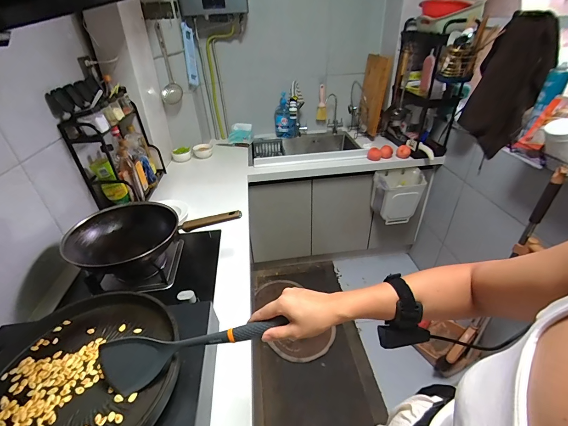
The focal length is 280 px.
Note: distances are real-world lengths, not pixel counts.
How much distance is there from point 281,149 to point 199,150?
0.519 meters

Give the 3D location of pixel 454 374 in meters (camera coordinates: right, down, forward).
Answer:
(0.749, 0.712, 1.251)

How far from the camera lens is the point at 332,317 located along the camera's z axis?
40.0 cm

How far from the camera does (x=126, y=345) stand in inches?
18.37

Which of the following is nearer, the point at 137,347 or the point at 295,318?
the point at 295,318

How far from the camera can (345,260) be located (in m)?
1.873

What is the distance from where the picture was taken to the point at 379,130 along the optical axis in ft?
5.624

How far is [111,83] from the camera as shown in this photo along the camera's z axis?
1194 millimetres

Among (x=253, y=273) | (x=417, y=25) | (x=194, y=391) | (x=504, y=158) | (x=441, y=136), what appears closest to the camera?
(x=194, y=391)

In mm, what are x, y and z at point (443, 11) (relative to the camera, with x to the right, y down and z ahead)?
(603, -764, 1076)

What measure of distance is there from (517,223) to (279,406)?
1.202 metres

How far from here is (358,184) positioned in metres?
1.632

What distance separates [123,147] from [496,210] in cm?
154.6

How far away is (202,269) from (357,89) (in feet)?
4.132

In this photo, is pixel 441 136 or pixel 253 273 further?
pixel 253 273

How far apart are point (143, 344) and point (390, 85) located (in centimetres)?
163.4

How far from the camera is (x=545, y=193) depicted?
82.0cm

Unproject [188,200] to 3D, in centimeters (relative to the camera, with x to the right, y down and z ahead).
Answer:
(-44.7, -5.7, 133.6)

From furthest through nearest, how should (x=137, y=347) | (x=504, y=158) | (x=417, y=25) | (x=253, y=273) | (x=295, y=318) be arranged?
(x=253, y=273)
(x=417, y=25)
(x=504, y=158)
(x=137, y=347)
(x=295, y=318)

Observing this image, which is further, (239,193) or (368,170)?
(368,170)

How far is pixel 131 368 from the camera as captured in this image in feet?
1.550

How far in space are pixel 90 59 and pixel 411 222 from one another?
5.913ft

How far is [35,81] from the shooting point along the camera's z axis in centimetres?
85.2
